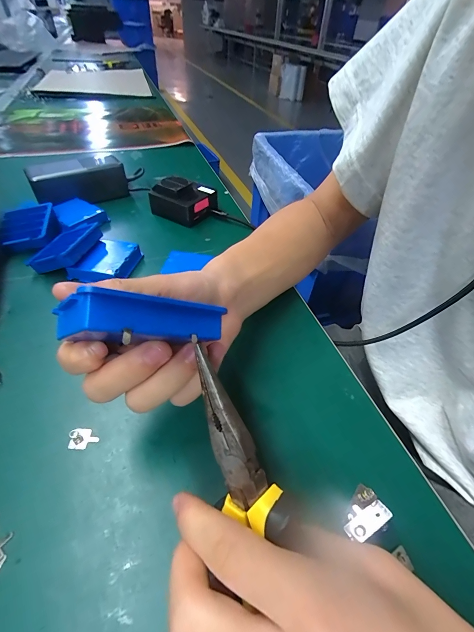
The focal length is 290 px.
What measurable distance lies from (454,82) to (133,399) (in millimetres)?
276

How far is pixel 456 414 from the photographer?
0.301m

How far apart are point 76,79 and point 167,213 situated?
1283 millimetres

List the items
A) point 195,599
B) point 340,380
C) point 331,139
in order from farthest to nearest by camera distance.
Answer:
point 331,139 → point 340,380 → point 195,599

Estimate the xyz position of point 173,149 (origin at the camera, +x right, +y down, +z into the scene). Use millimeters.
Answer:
(-142, -370, 651)

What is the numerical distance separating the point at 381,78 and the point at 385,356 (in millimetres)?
269

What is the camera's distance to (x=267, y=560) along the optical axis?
0.109 m

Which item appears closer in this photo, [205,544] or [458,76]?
[205,544]

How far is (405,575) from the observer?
120mm

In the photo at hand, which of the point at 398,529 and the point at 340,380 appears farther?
the point at 340,380

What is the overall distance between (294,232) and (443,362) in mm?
209

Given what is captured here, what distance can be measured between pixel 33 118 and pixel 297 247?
33.70 inches

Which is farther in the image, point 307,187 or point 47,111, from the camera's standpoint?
point 47,111

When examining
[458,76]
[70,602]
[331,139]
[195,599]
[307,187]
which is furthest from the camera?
[331,139]

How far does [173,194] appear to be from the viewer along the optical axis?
40.9 cm

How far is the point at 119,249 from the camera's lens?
14.04 inches

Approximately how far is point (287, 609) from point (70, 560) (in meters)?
0.138

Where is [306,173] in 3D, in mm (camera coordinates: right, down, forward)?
(190, -388, 800)

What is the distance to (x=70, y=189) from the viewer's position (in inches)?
16.99

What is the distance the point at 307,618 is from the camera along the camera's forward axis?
0.317 ft

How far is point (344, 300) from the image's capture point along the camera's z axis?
732 millimetres

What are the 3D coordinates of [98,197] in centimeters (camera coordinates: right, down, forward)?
(-21.7, -18.6, 46.0)

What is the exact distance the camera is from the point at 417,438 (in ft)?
1.062
